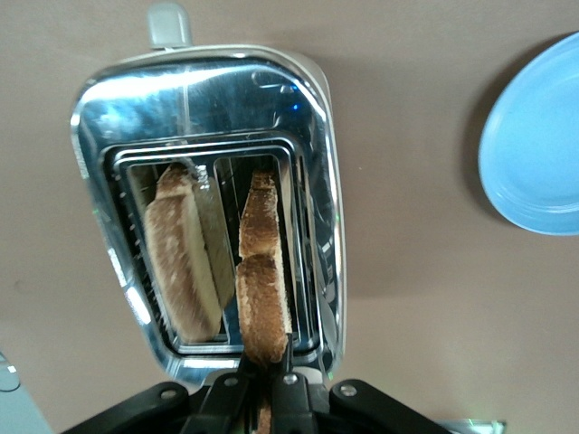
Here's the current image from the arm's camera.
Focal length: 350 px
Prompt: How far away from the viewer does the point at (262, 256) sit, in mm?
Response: 141

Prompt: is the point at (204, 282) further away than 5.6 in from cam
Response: Yes

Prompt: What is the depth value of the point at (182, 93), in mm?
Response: 180

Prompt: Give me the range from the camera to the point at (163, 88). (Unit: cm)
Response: 18.0

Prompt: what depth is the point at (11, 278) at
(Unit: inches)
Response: 18.8

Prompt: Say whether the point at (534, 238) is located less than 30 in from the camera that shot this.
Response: Yes

